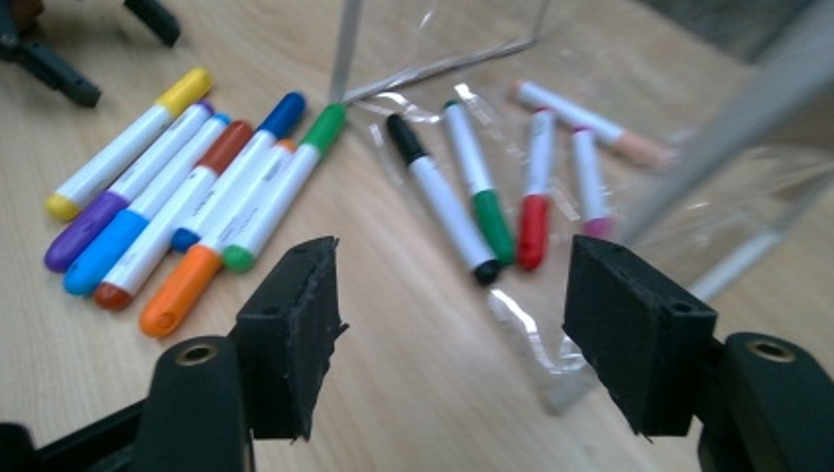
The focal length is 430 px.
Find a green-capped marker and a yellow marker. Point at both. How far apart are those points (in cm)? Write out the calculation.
Green-capped marker: at (280, 187), depth ~ 24.2 cm
Yellow marker: at (77, 191), depth ~ 22.9 cm
Offset in the image plane ~ 10.6 cm
Depth offset = 24.2 - 22.9 = 1.3 cm
Straight-line distance = sqrt(offset in the image plane**2 + depth offset**2) = sqrt(10.6**2 + 1.3**2) = 10.7 cm
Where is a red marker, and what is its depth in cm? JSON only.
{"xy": [534, 231], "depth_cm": 23.9}
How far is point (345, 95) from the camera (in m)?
0.305
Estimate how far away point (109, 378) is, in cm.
18.9
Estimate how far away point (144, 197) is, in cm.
22.8
